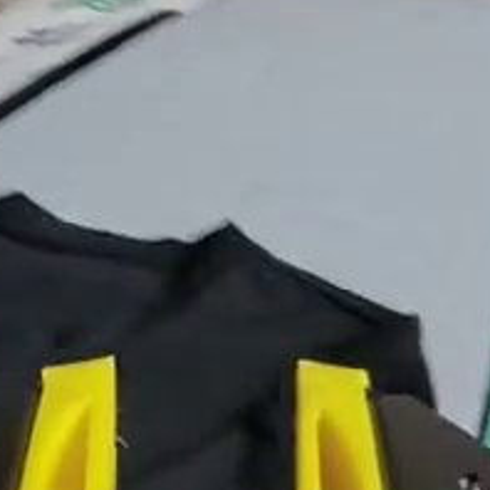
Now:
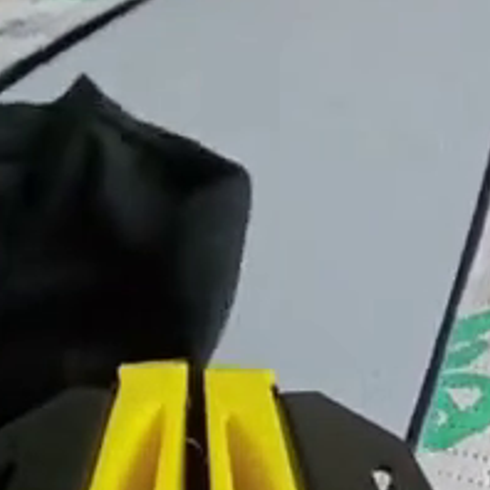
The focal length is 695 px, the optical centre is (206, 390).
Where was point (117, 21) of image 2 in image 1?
[143, 35]
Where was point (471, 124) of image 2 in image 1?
out of view
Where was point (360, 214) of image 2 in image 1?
[408, 229]
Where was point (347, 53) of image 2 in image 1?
[378, 75]
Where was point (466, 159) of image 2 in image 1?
out of view
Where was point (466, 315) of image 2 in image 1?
out of view
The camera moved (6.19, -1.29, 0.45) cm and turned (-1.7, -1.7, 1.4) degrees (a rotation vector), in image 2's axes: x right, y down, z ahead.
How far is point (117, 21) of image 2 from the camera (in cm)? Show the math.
Match in image 1: (143, 35)
Lens distortion: too large to triangulate
Estimated depth ~ 106.7 cm
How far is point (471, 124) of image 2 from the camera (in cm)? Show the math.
Match in image 1: out of view, so can't triangulate
Estimated depth ~ 69.8 cm
